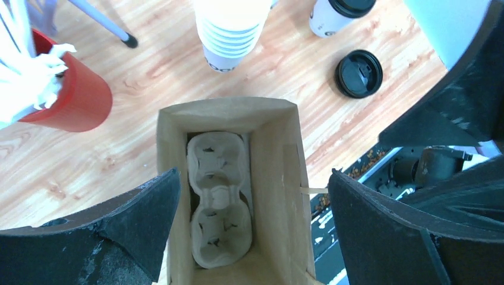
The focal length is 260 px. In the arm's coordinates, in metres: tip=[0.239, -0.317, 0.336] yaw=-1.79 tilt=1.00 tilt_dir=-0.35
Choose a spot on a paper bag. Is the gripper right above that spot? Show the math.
Paper bag: pixel (284, 231)
Going straight down, the gripper lands at: (219, 172)
Error right in the picture ≈ 0.060 m
Error up in the picture ≈ -0.064 m
Picture right, in the arm's axes = (cos(yaw), sin(yaw)) = (cos(-1.79), sin(-1.79)) = (-0.217, -0.976)
Picture up, in the arm's axes = (-sin(yaw), cos(yaw)) = (0.976, -0.217)
Move = error right * picture right + error up * picture up = 0.060 * (-0.217, -0.976) + (-0.064) * (0.976, -0.217) = (-0.075, -0.045) m
Goal = tip + move = (0.239, -0.317) + (-0.075, -0.045) = (0.164, -0.362) m
Length of the move = sqrt((-0.075)^2 + (-0.045)^2) = 0.087 m
Lined up (within 0.02 m)? 0.087 >= 0.02, so no
